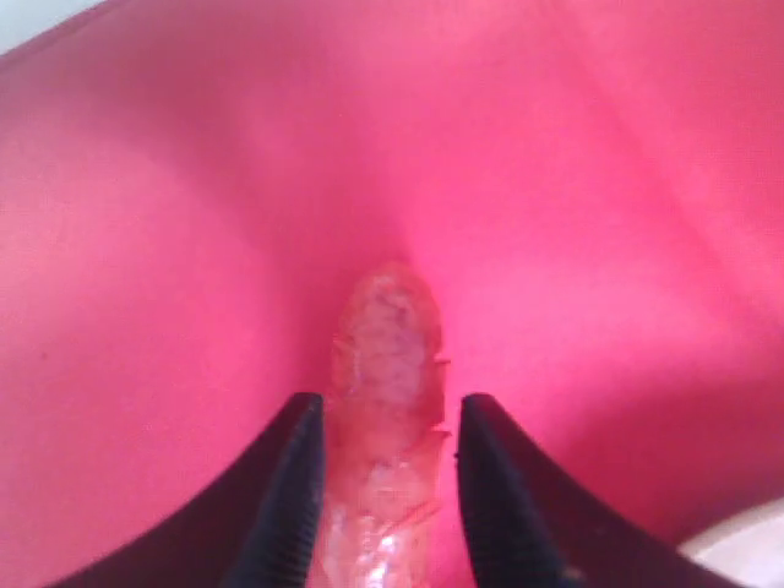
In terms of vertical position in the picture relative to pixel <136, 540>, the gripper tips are further up.
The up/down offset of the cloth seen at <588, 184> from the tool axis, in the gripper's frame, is 1.6 in up.
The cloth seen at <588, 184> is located 3.1 in from the end effector's fingertips.
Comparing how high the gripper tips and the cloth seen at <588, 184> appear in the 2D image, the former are lower.
